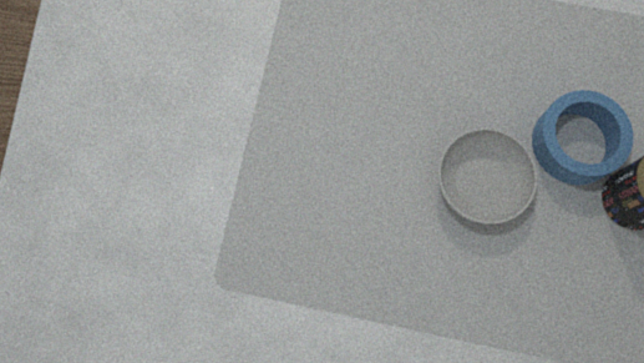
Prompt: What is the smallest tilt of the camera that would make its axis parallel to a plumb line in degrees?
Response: 13

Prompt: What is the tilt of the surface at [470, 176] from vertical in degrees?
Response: 90

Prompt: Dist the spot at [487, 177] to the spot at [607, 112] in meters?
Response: 0.16

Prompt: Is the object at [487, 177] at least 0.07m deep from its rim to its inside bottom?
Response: no

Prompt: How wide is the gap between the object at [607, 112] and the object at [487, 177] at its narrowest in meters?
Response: 0.02

